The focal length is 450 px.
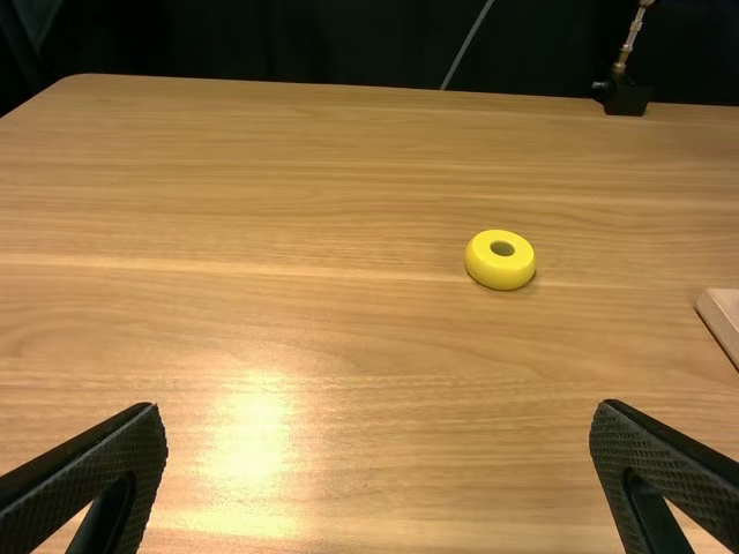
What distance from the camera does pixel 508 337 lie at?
0.277 metres

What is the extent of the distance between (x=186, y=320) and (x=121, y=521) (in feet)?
0.728

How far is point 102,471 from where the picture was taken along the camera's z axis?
0.065 m

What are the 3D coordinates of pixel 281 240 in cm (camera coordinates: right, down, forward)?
(-6.9, -2.5, 33.8)

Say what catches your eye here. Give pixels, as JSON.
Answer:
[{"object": "yellow ring", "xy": [500, 259]}]

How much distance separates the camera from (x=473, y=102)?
1.802ft

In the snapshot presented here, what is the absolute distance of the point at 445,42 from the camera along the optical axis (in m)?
0.642

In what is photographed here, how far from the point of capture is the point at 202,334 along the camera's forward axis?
0.269 metres

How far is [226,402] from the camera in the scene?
236mm

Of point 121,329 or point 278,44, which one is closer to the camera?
point 121,329

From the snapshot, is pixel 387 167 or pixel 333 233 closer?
pixel 333 233

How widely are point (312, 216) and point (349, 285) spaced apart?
8.6 centimetres

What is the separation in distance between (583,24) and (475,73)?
0.512 feet

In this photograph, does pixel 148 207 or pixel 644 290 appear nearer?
pixel 644 290

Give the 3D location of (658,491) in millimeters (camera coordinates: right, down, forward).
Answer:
(40, 31, 63)

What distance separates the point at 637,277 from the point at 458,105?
0.313m

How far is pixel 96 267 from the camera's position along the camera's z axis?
309mm

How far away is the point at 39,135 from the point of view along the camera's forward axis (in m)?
0.447
